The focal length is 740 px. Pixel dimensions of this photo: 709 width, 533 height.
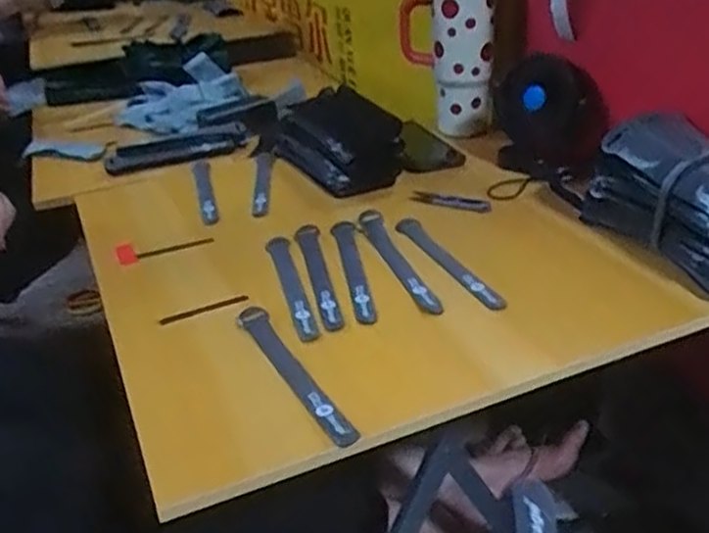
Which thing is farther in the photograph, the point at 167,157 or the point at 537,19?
the point at 167,157

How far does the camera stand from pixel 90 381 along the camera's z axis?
2.428 ft

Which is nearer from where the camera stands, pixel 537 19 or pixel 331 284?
pixel 331 284

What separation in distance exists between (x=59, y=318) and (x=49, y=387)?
1538mm

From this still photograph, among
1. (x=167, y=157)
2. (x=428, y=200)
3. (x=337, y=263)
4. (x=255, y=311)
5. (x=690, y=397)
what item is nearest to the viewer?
(x=255, y=311)

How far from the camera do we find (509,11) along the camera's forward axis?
1.28 metres

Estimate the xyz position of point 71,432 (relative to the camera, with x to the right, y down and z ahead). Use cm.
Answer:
(-27.6, 16.2, 72.5)

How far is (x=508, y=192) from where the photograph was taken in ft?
3.31

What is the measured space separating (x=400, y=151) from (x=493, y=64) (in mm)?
355

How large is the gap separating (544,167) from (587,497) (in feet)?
1.85

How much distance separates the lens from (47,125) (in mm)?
1936

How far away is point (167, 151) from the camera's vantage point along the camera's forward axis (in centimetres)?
141.7

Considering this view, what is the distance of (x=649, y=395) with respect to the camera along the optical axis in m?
1.20

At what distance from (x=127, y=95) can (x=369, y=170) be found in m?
1.29

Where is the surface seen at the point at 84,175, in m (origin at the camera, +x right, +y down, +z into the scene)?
(-0.506, -0.170, 1.396)

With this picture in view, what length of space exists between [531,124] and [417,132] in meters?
0.39

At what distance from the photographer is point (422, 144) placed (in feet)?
4.72

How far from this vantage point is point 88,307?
7.190 ft

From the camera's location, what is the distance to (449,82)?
4.220 feet

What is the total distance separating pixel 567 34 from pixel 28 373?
0.88 meters

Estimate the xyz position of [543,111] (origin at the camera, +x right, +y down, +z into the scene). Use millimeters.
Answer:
(272, -223, 1069)

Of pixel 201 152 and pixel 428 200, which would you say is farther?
pixel 201 152

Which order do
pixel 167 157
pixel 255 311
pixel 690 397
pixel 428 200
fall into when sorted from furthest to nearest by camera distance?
1. pixel 167 157
2. pixel 690 397
3. pixel 428 200
4. pixel 255 311
